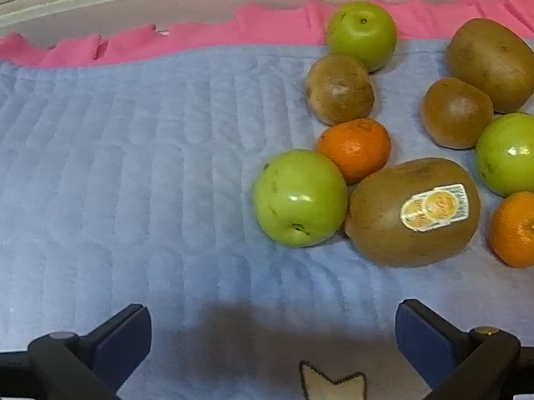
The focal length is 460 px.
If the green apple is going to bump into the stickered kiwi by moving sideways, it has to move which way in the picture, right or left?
Right
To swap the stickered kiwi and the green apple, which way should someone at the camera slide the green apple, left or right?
Right
